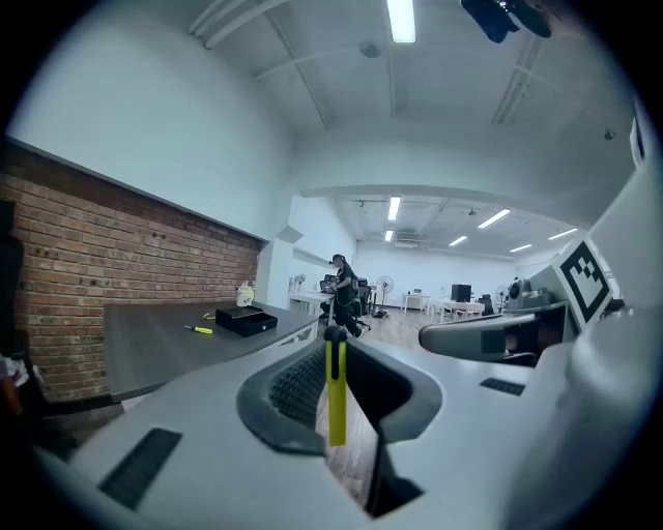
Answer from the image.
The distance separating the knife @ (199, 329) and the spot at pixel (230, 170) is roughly 4.1 ft.
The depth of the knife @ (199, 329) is 1.8 ft.
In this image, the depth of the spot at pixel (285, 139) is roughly 5.5 ft.
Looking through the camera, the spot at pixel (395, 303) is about 17.9 ft away.
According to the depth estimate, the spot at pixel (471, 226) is 13.0 ft from the camera.
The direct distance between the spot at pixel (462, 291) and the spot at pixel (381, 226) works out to 10.7 ft.
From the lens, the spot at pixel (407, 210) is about 13.2 ft away.
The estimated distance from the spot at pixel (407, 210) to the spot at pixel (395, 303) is 10.9 ft.
